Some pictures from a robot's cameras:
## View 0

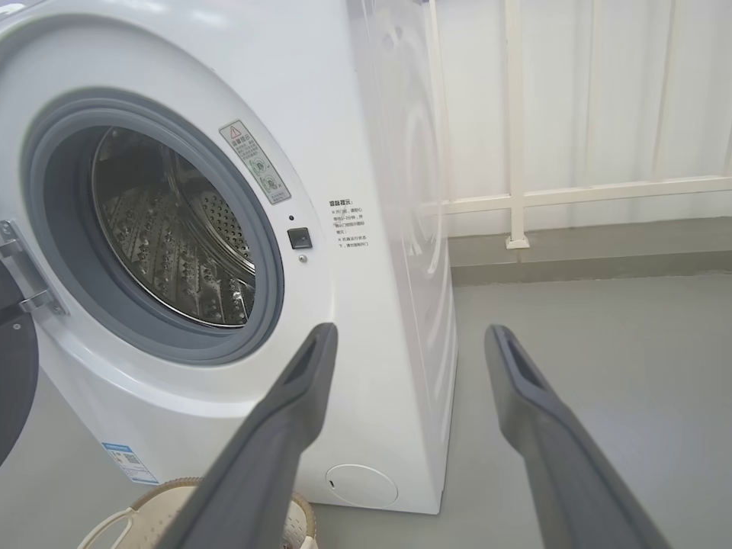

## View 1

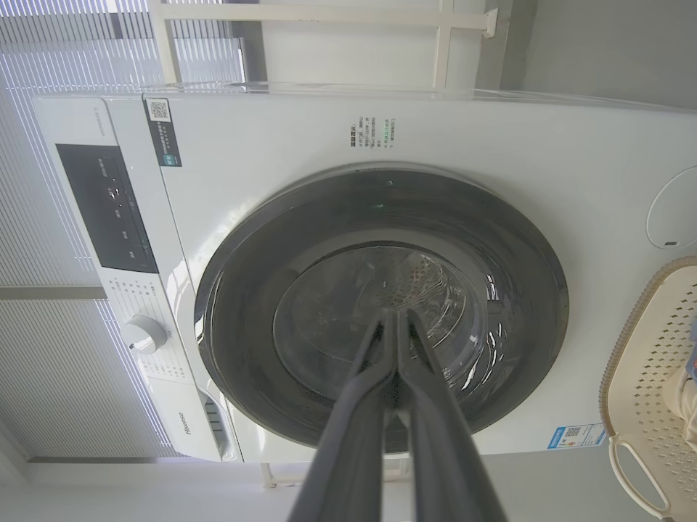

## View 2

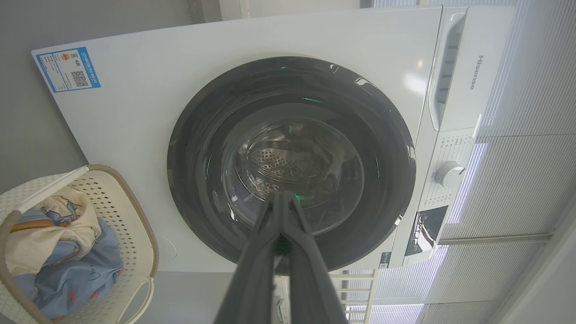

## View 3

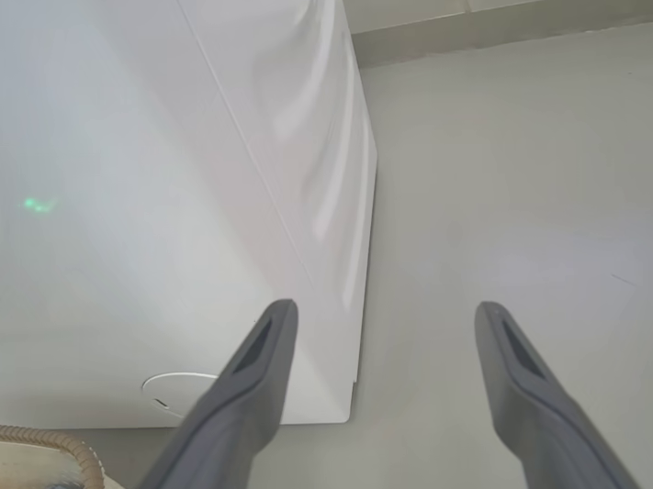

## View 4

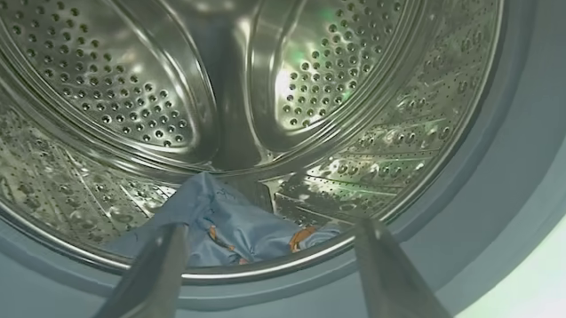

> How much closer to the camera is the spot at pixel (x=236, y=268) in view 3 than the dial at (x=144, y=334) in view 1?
0.241 m
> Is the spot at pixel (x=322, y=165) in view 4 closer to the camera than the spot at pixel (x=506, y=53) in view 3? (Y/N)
Y
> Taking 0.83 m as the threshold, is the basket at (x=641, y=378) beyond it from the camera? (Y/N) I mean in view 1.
N
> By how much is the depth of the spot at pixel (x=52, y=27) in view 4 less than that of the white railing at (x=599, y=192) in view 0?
0.560 m
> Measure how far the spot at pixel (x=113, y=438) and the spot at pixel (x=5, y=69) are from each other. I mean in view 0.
around 0.542 m
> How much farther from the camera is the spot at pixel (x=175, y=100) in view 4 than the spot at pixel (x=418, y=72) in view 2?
0.146 m
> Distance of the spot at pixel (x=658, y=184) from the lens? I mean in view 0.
around 0.931 m
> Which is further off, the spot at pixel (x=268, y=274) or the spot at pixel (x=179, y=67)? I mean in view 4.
the spot at pixel (x=179, y=67)
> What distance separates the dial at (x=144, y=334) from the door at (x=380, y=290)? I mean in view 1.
around 0.309 m
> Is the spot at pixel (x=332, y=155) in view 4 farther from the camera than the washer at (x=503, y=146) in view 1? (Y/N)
Y
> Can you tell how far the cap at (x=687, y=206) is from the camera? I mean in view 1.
around 0.388 m
